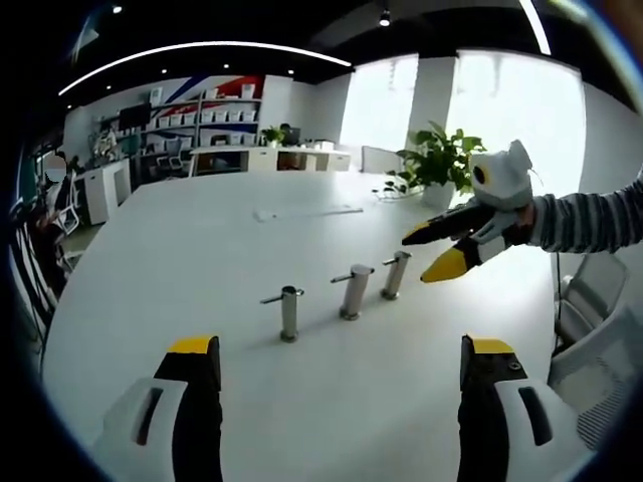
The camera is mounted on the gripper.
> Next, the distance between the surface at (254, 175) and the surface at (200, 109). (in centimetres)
Around 448.2 cm, point to point.
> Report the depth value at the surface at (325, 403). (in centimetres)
Roughly 14.4 cm.
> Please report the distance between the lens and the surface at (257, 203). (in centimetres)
Roughly 54.0 cm.
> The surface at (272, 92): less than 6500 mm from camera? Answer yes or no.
Yes.
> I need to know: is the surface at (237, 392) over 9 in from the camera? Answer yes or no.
No.
